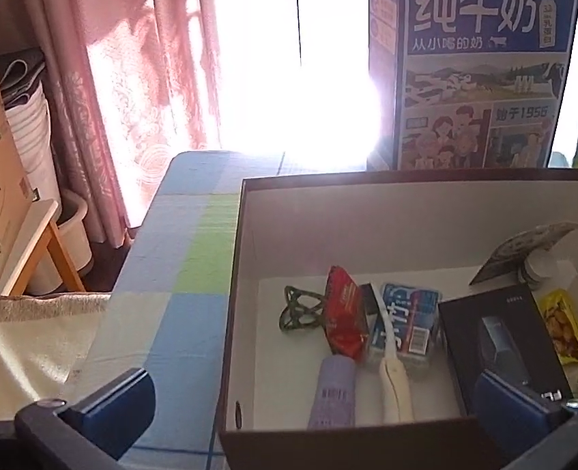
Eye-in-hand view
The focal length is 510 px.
Query: What's the depth to pixel (362, 454)? (Unit: mm) No need to be exact.
Result: Somewhere near 255 mm.
Query: please estimate depth for pixel (398, 316)
(Unit: mm) No need to be exact.
Result: Looks like 415 mm.
Query: Distance of pixel (79, 339) from the lens? (Unit: mm) No need to be exact.
Result: The depth is 812 mm.
Query: I'd like to know the distance between pixel (26, 177) and pixel (398, 316). (Unit: mm) No need to be exact.
Result: Close to 1225 mm.
Query: Estimate the camera's range to pixel (354, 341). (Unit: mm) No need to be exact.
Result: It's roughly 394 mm from the lens.
Query: What's the camera depth reading for pixel (130, 122)? (Unit: mm) No need to be exact.
Result: Depth: 1545 mm.
Query: i need the depth for pixel (251, 273)
(Unit: mm) No need to be exact.
Result: Approximately 444 mm.
Query: How far is it from pixel (79, 339) over to pixel (362, 454)? (Unit: mm) No need to be exact.
Result: Straight line: 689 mm.
